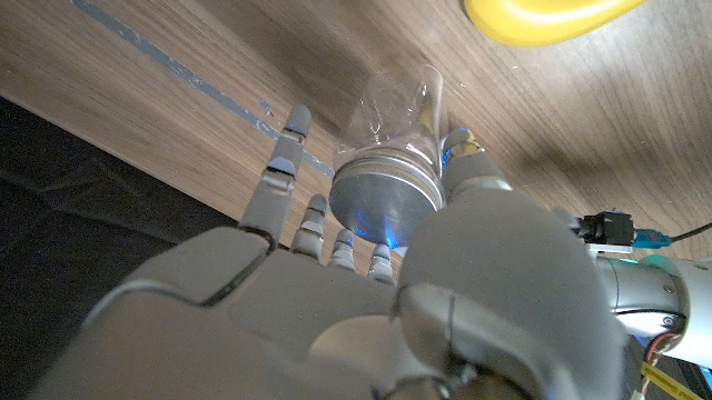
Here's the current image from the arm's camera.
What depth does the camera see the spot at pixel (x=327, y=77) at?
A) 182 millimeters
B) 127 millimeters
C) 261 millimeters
C) 261 millimeters
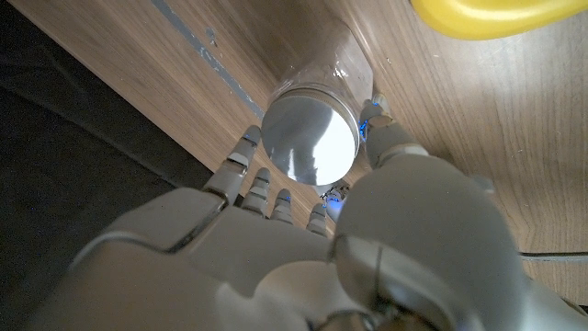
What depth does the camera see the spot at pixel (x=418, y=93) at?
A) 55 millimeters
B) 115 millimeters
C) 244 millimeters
C) 244 millimeters
